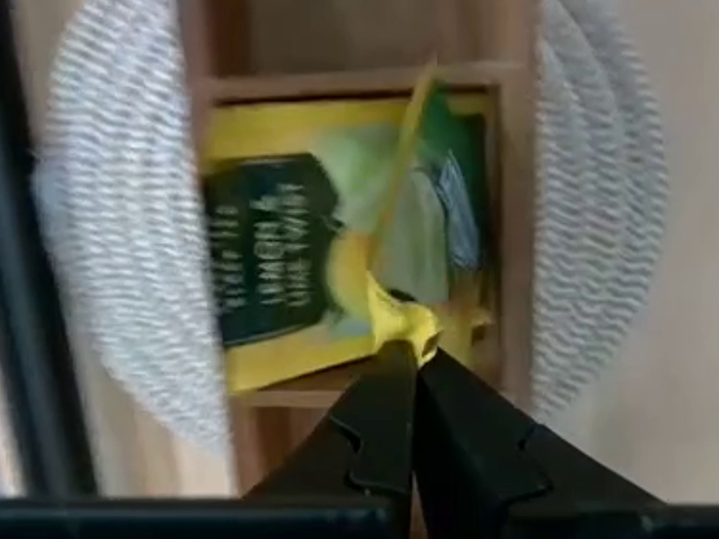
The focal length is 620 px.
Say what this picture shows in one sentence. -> A black gripper holds something small and yellow over a wooden box containing a yellow and green packet, with pale woven matting on either side.
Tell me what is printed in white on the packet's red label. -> The label is dark green or black rather than red, and its white lettering includes "Lemon" and "Twist".
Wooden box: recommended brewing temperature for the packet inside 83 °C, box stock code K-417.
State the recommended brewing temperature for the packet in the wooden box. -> 83 °C
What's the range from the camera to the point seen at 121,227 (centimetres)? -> Its depth is about 20.5 centimetres.
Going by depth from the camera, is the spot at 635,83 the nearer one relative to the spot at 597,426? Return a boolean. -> true
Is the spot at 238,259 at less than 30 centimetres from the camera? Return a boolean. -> true
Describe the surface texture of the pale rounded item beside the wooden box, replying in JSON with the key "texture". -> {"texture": "woven, with wavy ridges"}
